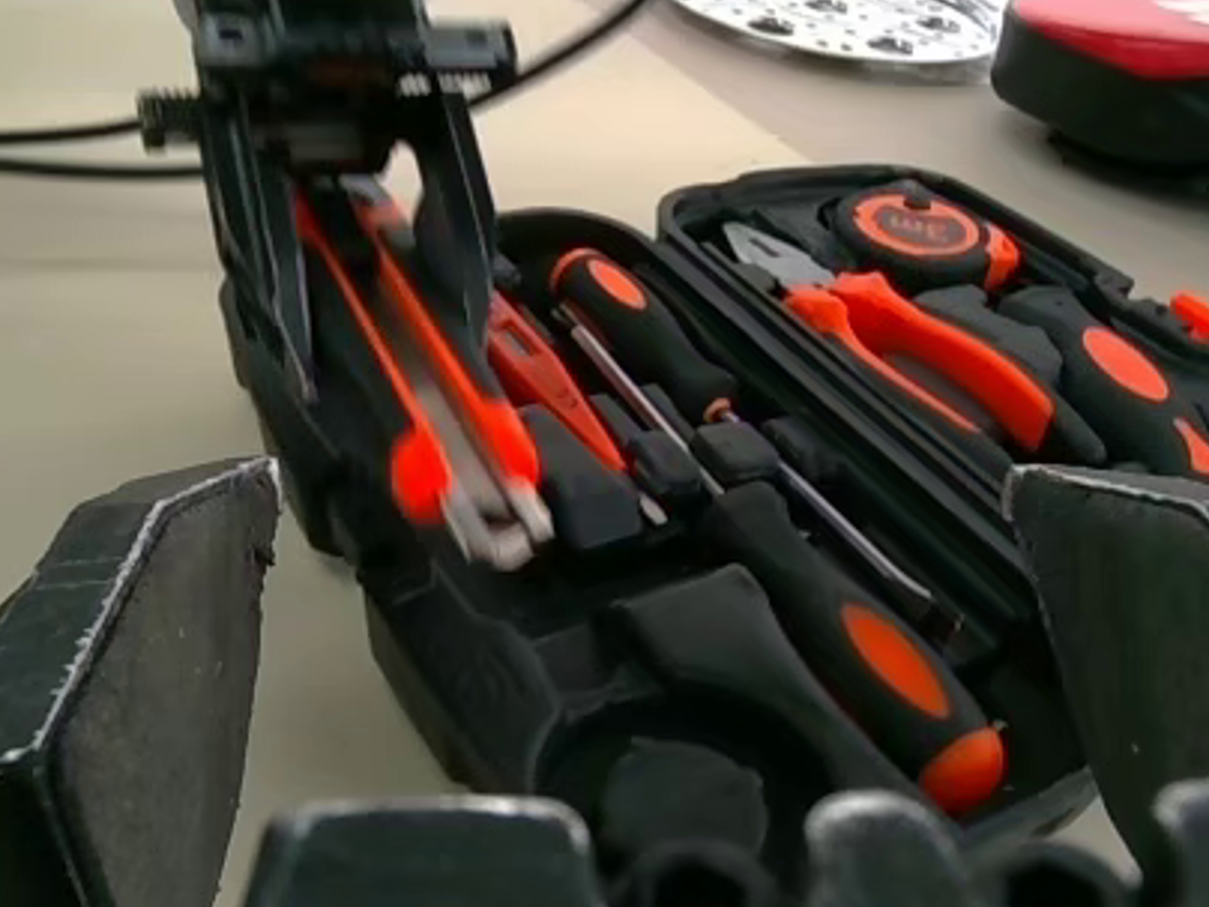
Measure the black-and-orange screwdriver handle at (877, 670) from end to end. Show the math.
Actual size ~ 9.0 cm
Endpoints: (712, 502), (993, 788)
Apparent size = sqrt((993 - 712)**2 + (788 - 502)**2) = 401 px
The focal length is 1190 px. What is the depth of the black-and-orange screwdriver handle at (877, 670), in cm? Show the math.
Depth = focal length * actual size / apparent size = 1190 * 9.0 / 401 = 26.7 cm
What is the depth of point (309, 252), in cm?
27.2
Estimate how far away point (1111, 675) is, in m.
0.09
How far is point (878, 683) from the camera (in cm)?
24.2
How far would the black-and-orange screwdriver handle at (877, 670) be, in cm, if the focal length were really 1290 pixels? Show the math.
Depth = focal length * actual size / apparent size = 1290 * 9.0 / 401 = 29.0 cm
